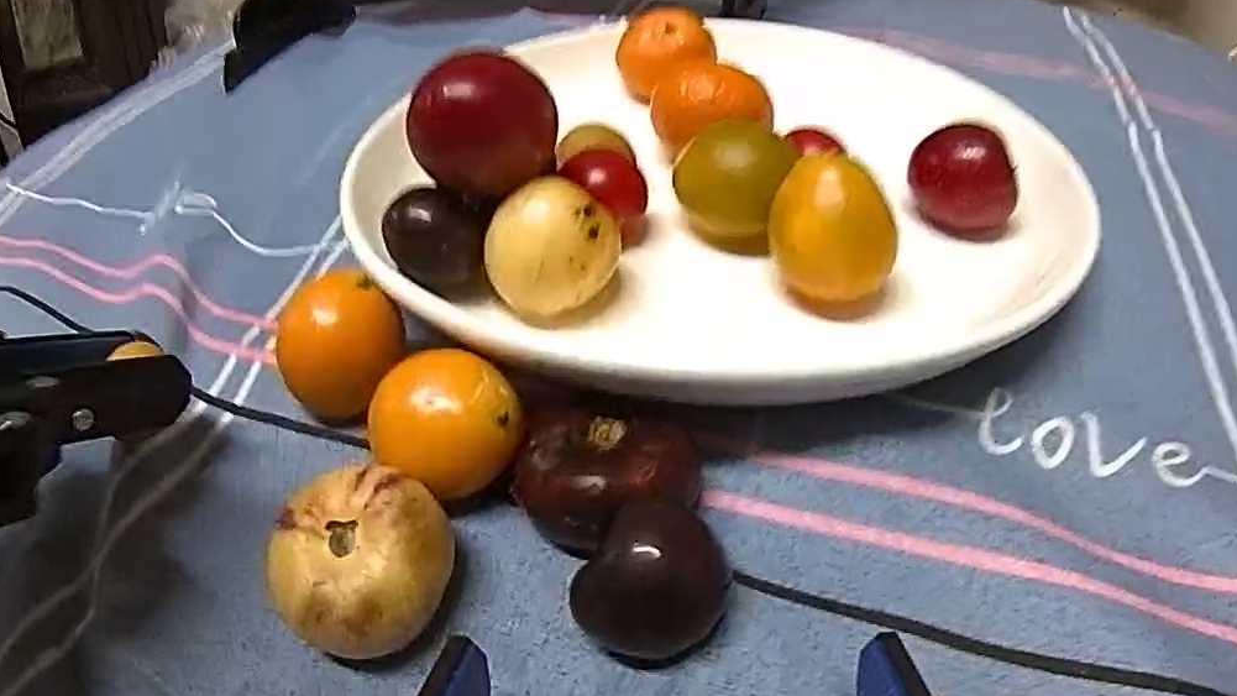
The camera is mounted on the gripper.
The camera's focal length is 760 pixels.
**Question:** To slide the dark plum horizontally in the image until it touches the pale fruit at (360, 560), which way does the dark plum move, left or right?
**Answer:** left

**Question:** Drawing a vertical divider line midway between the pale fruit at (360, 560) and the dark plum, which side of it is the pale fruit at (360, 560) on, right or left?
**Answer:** left

